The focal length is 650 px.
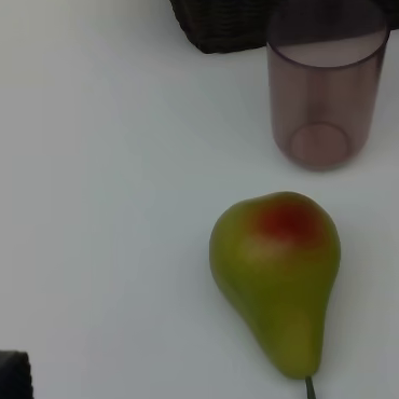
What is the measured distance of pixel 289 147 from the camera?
42.1 cm

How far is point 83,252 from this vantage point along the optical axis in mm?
409

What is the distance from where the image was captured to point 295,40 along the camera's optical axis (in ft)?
1.27

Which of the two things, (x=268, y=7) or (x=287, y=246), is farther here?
(x=268, y=7)

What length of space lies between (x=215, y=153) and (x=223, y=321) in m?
0.13

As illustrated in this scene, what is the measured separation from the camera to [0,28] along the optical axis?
539 millimetres

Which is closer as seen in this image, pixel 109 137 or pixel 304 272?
pixel 304 272

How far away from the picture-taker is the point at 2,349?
374 millimetres

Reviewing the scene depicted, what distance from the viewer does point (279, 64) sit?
1.191 ft

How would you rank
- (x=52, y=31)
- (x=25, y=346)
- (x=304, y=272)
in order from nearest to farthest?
(x=304, y=272)
(x=25, y=346)
(x=52, y=31)

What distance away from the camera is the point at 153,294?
1.275ft

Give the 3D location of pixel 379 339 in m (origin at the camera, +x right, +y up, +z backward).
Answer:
(0.100, -0.078, -0.360)

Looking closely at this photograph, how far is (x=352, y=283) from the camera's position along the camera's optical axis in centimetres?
38.2

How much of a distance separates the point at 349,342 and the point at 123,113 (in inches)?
9.06

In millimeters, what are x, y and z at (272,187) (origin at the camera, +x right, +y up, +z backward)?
(48, 8, -430)

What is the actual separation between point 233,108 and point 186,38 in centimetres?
8.5

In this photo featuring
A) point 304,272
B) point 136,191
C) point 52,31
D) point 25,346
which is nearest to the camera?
point 304,272

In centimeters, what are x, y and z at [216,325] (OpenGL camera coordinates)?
(1.0, -7.2, -37.4)

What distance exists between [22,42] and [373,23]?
28.5 cm

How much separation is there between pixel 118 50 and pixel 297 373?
0.30 metres

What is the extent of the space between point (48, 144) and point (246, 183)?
0.14m

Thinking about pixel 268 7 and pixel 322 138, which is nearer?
pixel 322 138

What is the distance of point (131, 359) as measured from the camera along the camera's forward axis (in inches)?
14.37
